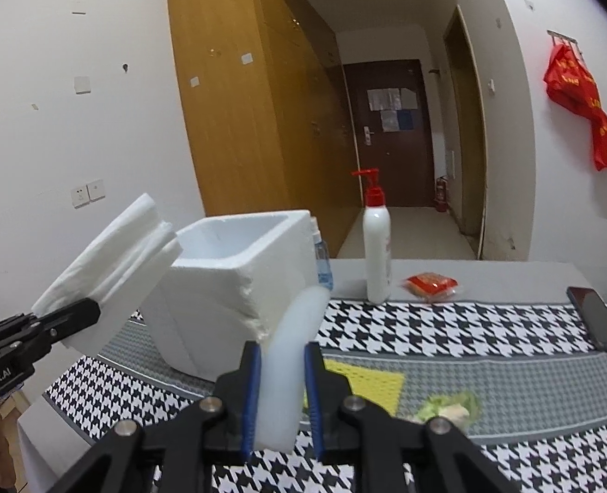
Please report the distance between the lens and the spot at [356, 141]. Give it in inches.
Roughly 143.2 inches from the viewpoint.
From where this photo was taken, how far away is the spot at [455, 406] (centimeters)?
Close to 18.4 centimeters.
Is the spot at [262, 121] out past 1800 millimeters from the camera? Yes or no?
No.
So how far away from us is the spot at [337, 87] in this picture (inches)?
Depth: 112.4 inches.
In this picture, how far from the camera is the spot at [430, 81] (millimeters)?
Maybe 2970 millimeters.
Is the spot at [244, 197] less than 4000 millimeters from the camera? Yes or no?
Yes.
